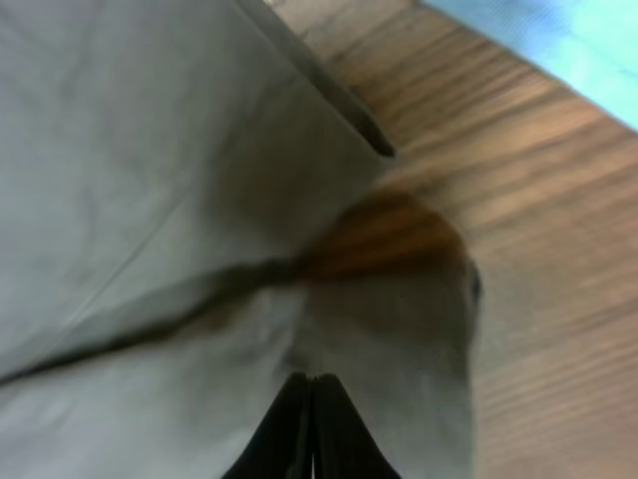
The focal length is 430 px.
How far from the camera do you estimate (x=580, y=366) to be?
13.9 cm

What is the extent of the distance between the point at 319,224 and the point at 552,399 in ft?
0.323

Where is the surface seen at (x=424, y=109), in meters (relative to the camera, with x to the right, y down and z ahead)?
(0.027, -0.033, 0.111)

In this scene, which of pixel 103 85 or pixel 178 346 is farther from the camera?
pixel 178 346

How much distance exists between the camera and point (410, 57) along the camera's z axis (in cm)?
10.6

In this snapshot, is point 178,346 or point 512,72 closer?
point 512,72

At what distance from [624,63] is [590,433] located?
4.70 inches

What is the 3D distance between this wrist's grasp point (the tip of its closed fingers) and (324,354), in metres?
0.044

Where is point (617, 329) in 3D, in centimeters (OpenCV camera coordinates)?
(9.2, 2.8, 13.3)

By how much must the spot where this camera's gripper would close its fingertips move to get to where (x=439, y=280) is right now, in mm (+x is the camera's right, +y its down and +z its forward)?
(37, -22, 33)

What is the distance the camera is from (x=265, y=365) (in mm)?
141

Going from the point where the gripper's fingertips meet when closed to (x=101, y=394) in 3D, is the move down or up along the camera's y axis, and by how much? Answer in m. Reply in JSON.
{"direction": "down", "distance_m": 0.019}

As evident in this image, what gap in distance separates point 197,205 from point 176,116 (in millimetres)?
25

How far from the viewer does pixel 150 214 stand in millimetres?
122

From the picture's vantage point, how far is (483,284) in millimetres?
128

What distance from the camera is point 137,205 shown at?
121 mm

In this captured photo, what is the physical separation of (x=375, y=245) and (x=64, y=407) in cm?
12.4

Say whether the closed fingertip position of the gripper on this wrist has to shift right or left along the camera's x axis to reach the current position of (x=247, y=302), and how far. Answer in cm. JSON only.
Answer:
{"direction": "left", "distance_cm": 2.0}

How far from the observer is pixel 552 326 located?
133 mm

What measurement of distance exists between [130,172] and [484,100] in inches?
3.76

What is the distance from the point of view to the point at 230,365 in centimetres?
14.1

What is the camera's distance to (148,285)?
0.131 m

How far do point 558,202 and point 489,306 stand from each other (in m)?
0.036

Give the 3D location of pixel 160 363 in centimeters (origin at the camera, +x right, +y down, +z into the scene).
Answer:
(-5.3, 4.1, 14.2)
